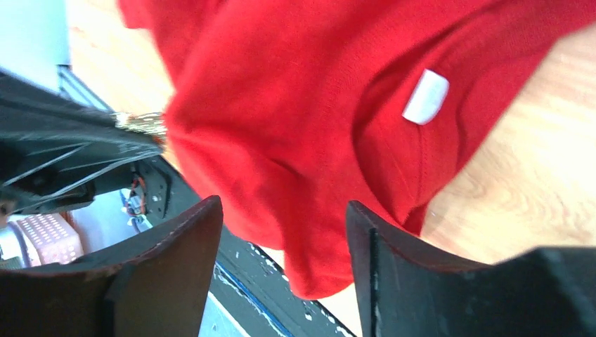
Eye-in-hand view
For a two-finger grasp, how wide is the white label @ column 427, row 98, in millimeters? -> 16mm.
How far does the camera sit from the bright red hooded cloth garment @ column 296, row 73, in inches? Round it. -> 7in.
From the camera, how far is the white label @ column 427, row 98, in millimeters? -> 154mm.
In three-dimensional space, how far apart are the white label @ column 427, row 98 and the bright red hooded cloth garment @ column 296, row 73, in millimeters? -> 71mm.
